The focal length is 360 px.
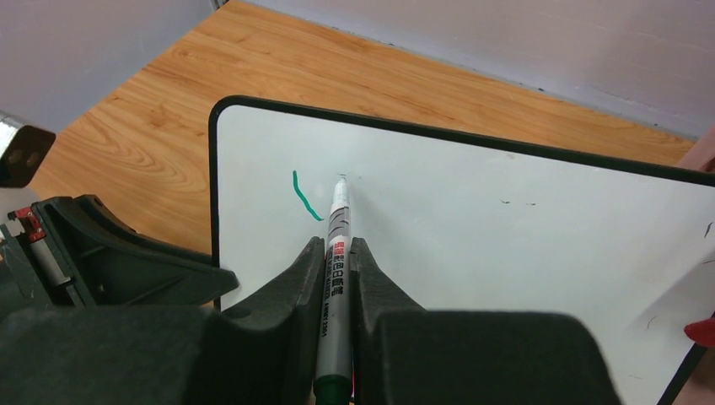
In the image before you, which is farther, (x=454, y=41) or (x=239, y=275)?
(x=454, y=41)

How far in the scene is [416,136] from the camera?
0.616ft

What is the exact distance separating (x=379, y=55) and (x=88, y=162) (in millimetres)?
412

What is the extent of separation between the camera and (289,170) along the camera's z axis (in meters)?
0.219

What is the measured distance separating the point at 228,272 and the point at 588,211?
0.734ft

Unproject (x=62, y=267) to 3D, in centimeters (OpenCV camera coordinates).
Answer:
(-16.7, 3.8, 20.6)

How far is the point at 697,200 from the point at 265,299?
189 mm

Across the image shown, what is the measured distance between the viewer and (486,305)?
210 millimetres

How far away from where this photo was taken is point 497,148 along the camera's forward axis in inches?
7.00

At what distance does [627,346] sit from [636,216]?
0.251 ft

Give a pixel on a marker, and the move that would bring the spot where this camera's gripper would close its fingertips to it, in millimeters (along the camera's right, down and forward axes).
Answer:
[337,215], offset (-2, -13, 17)

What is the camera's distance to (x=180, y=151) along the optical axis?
45.0 centimetres

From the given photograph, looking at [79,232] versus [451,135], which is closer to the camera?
[451,135]

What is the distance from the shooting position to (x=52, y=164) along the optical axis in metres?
0.449

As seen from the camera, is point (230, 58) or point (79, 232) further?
point (230, 58)

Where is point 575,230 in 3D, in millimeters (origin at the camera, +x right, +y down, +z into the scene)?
(111, 15, 180)

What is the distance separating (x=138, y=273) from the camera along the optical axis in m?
0.228

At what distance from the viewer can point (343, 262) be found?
0.378ft
